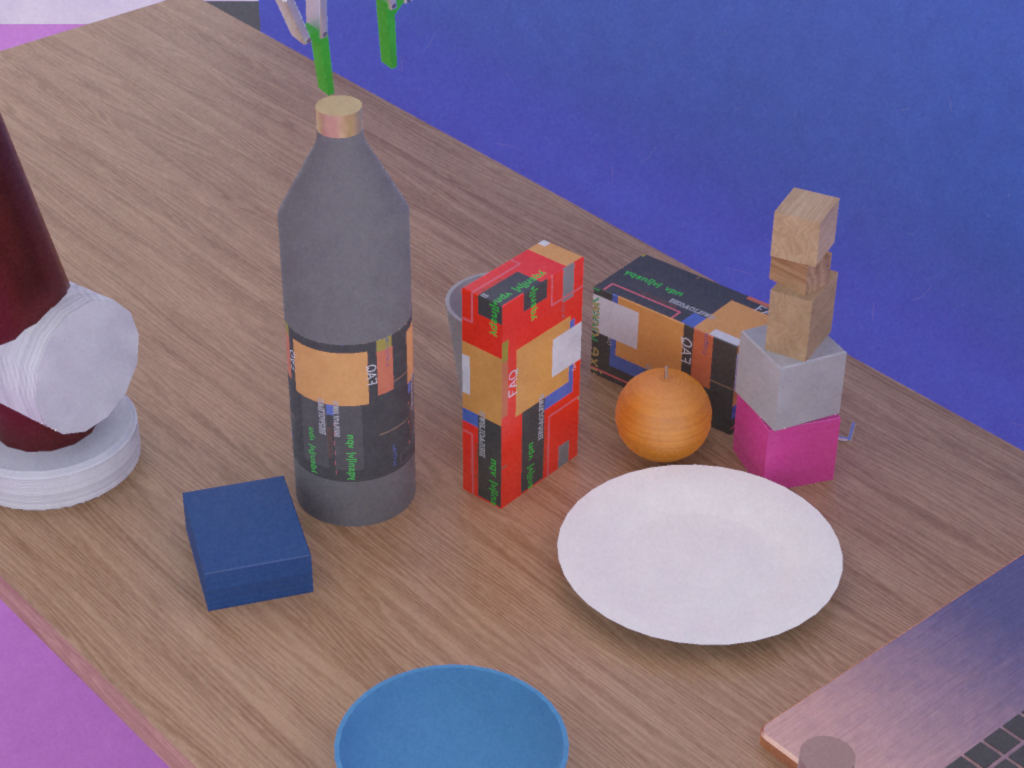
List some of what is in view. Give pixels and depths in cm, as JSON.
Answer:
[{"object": "block", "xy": [789, 381], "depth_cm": 140.2}, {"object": "box", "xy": [521, 372], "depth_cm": 138.9}]

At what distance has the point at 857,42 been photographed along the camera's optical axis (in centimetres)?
161.1

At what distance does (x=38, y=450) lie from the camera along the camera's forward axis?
1432 millimetres

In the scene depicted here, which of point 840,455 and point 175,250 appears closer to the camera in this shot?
point 840,455

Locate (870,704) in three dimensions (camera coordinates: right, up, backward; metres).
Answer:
(0.227, -0.203, -1.256)

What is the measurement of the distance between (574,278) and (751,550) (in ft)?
0.748

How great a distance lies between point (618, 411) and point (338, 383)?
0.231 meters

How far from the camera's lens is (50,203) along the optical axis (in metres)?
1.806

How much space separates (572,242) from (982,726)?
26.07 inches

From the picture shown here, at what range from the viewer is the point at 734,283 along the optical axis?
72.28 inches

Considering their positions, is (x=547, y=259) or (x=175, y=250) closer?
(x=547, y=259)

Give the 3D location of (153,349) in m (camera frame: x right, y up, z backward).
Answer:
(-0.290, 0.028, -1.608)

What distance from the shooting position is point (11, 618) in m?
2.310

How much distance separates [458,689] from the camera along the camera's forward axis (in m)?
1.245

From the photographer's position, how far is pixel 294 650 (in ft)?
4.302

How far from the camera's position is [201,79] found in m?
2.022

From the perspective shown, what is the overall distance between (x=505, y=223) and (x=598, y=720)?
2.090ft

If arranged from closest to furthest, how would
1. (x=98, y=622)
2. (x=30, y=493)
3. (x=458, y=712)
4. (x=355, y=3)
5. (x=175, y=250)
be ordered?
(x=458, y=712) → (x=98, y=622) → (x=30, y=493) → (x=175, y=250) → (x=355, y=3)
